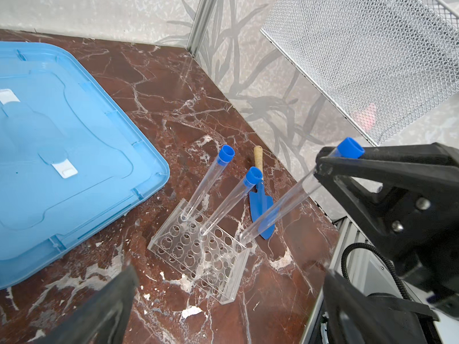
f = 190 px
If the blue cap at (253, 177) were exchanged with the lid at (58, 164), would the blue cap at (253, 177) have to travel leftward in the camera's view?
Yes.
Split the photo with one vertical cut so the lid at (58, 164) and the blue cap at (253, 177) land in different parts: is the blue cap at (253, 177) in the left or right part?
Right.
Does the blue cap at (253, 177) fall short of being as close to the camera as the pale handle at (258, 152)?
No.
